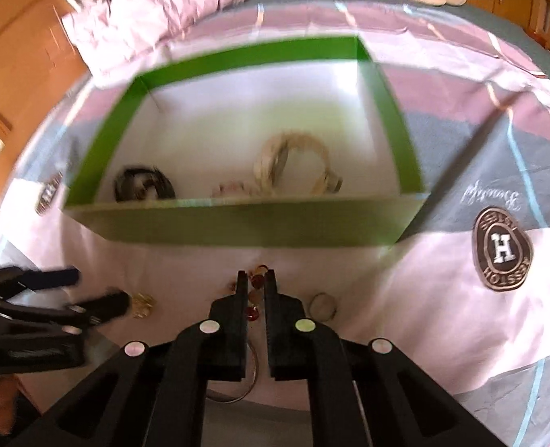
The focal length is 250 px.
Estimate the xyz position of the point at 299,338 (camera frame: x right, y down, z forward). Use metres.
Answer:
(0.009, 0.038, 0.075)

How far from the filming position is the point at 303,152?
8.98 inches

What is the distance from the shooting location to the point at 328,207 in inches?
5.05

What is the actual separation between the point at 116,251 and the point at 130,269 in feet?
0.102

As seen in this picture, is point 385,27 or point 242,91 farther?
point 385,27

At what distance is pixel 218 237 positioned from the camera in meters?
0.178

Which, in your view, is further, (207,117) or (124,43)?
(124,43)

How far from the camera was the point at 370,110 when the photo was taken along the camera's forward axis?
0.215 meters

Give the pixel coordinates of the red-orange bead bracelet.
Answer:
[255,287]

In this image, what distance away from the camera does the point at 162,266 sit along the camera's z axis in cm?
19.9

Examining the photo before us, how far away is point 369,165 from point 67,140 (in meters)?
0.528

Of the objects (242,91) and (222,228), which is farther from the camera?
(242,91)

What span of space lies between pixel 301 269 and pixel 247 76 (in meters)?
0.226

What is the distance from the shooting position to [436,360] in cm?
13.1

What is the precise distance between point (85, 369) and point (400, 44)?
0.628 m

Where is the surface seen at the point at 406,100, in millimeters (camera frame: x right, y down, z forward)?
(160, -144, 240)

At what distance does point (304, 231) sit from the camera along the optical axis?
0.522 feet

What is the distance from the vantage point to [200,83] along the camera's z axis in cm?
26.5

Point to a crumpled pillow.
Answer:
(156,5)
